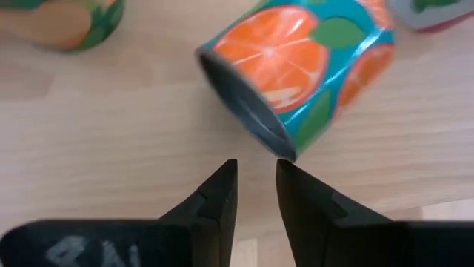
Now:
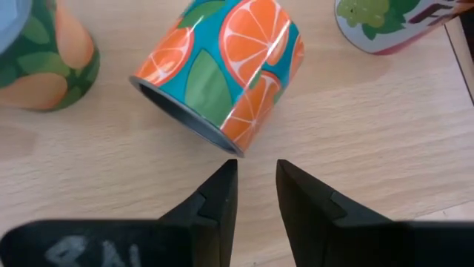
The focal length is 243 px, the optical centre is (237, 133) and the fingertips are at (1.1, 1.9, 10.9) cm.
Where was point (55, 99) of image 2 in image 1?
[76, 39]
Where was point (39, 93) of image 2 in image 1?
[62, 29]
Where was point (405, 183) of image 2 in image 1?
[427, 169]
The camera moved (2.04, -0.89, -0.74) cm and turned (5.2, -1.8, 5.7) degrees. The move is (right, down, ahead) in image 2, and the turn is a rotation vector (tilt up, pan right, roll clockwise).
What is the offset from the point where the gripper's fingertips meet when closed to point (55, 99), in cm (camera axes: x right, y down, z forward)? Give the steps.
In image 1: (76, 39)
Lens distortion: small
Without the rotation = (76, 39) rotated by (-5.2, 1.8, -5.7) degrees = (84, 80)
Parallax in x = 84 - 55 = 29 px
Pixels from centre = 84 - 237 = -153 px
Depth = (focal length * move right - pixels from centre * move ahead) / parallax = (243 * 2.04 - (-153) * (-0.74)) / 29 = (495.72 - 113.22) / 29 = 382.5 / 29 = 13.2 cm
Right of the camera = (x - centre x) * depth / focal length = (55 - 237) * 13.2 / 243 = -9.9 cm
Down from the camera = (y - centre y) * depth / focal length = (99 - 133) * 13.2 / 243 = -1.8 cm
From the fingertips = (right, down, depth) - fingertips = (-9.9, -1.8, 13.2) - (1.1, 1.9, 10.9) = (-11.0, -3.7, 2.3) cm
Would closing now pinch that exact spot? no
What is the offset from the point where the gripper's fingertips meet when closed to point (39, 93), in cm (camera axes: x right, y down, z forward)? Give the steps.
In image 1: (62, 29)
Lens distortion: small
Without the rotation = (62, 29) rotated by (-5.2, 1.8, -5.7) degrees = (70, 72)
Parallax in x = 70 - 39 = 31 px
Pixels from centre = 70 - 237 = -167 px
Depth = (focal length * move right - pixels from centre * move ahead) / parallax = (243 * 2.04 - (-167) * (-0.74)) / 31 = (495.72 - 123.58) / 31 = 372.14 / 31 = 12.0 cm
Right of the camera = (x - centre x) * depth / focal length = (39 - 237) * 12.0 / 243 = -9.8 cm
Down from the camera = (y - centre y) * depth / focal length = (93 - 133) * 12.0 / 243 = -2.0 cm
From the fingertips = (right, down, depth) - fingertips = (-9.8, -2.0, 12.0) - (1.1, 1.9, 10.9) = (-10.9, -3.9, 1.1) cm
Would closing now pinch that exact spot? no
